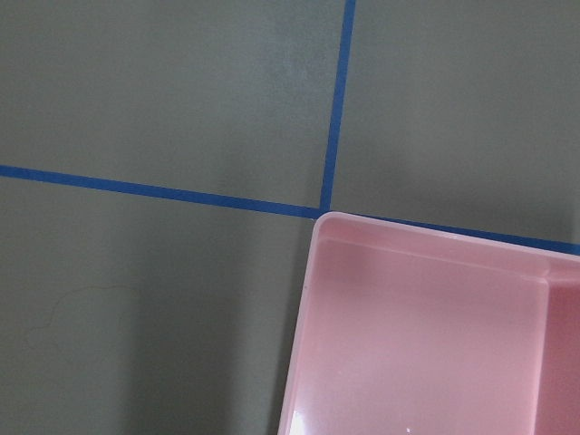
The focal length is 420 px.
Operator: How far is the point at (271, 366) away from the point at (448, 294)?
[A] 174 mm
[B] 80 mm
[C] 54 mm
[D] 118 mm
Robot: [A]
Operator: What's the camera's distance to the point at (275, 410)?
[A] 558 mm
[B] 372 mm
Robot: [B]
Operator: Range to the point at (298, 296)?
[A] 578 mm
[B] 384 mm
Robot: [B]
